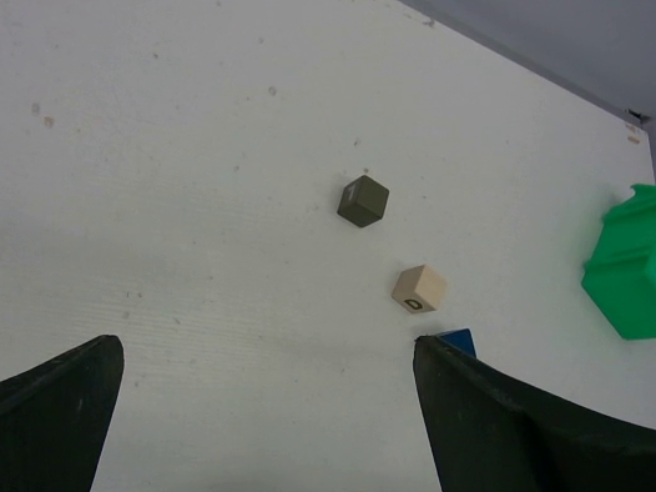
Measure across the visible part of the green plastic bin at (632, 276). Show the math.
True size ≈ 18.1 cm
Opposite edges: (631, 197), (631, 339)
Apparent size = 339 - 197 = 142 px
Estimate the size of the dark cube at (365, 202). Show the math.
True size ≈ 4.1 cm
Opposite edges: (344, 189), (383, 214)
Apparent size = √((383 - 344)² + (214 - 189)²) = 46 px
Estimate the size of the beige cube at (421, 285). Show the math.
True size ≈ 4.2 cm
Opposite edges: (409, 310), (430, 268)
Apparent size = √((430 - 409)² + (310 - 268)²) = 47 px
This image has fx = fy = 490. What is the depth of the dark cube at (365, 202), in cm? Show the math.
Distance = focal length × true size / apparent size = 490 × 4.1 / 46 = 43.7 cm
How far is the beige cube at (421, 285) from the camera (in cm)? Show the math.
Distance = focal length × true size / apparent size = 490 × 4.2 / 47 = 43.8 cm
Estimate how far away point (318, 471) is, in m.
0.370
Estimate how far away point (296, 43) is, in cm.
43.8
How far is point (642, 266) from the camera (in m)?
0.525
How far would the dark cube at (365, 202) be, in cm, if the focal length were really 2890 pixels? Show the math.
Distance = focal length × true size / apparent size = 2890 × 4.1 / 46 = 257.6 cm
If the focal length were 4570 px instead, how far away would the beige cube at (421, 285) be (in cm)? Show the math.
Distance = focal length × true size / apparent size = 4570 × 4.2 / 47 = 408.4 cm
